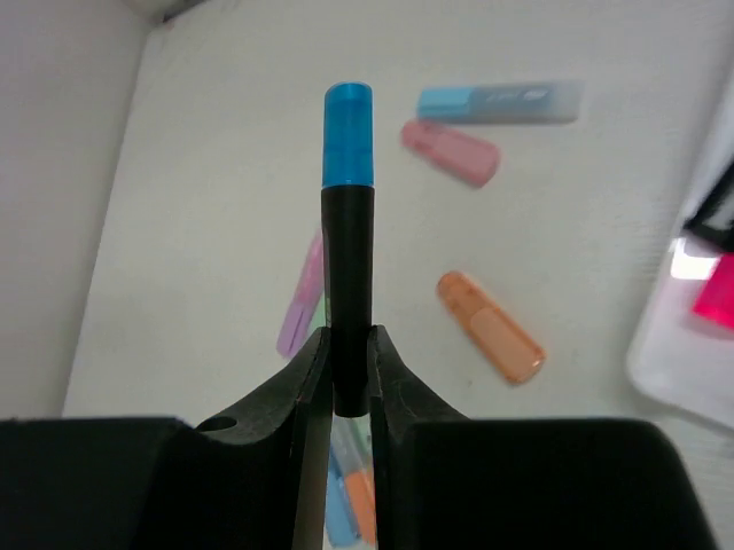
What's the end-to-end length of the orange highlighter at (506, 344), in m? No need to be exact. I make the orange highlighter at (506, 344) about 0.09 m.
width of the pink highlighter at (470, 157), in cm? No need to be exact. Probably around 3 cm.
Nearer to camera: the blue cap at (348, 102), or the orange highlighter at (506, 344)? Going with the blue cap.
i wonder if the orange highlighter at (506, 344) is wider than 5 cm No
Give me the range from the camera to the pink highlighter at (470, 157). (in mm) Around 317 mm.
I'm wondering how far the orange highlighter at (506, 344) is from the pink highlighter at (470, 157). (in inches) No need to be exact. Looks like 5 in.
